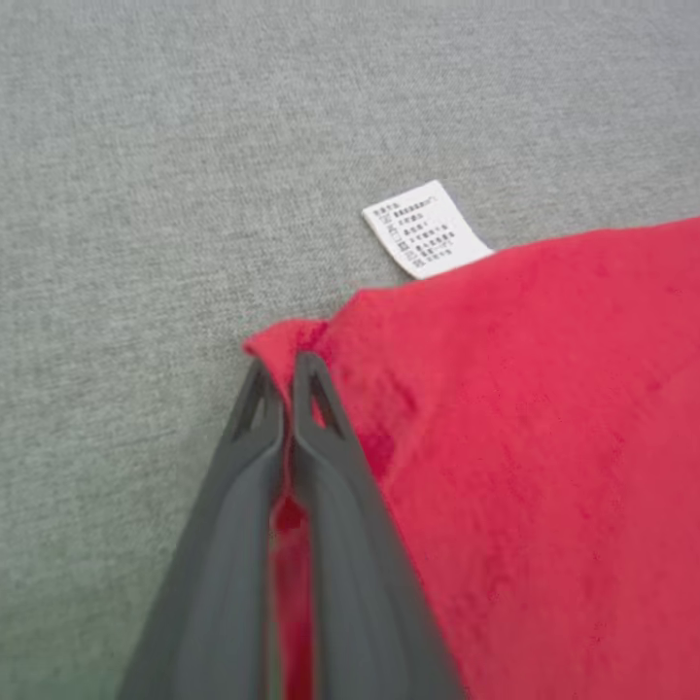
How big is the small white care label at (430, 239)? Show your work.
Real size: about 2.6 cm
Opposite edges: (399, 194), (452, 269)
Apparent size = sqrt((452 - 399)^2 + (269 - 194)^2) = 92 px
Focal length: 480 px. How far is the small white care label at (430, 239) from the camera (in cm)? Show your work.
Depth = focal length * real size / apparent size = 480 * 2.6 / 92 = 13.6 cm
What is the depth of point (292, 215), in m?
0.128
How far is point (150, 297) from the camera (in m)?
0.115
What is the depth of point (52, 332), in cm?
11.0
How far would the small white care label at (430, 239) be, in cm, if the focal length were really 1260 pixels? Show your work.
Depth = focal length * real size / apparent size = 1260 * 2.6 / 92 = 35.6 cm
